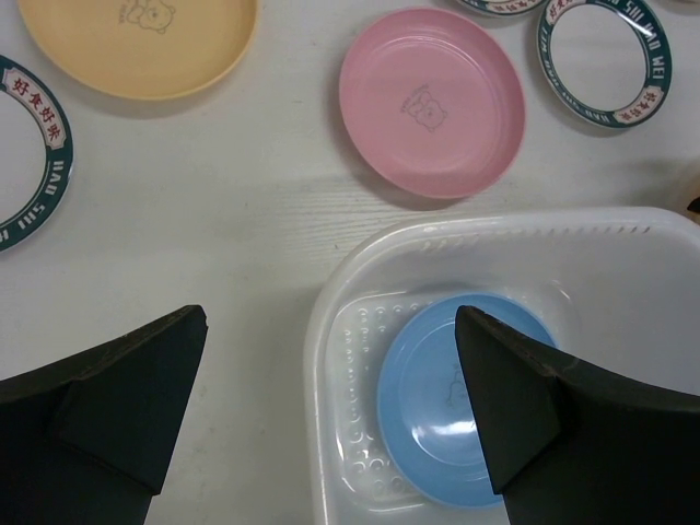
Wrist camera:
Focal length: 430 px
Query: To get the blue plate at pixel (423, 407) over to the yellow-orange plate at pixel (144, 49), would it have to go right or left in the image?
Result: Left.
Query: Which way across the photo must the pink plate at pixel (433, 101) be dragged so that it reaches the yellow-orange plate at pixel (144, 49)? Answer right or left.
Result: Left.
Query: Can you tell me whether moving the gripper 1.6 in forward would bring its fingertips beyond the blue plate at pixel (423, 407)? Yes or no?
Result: No.
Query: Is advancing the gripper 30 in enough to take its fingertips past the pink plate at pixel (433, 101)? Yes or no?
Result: Yes.
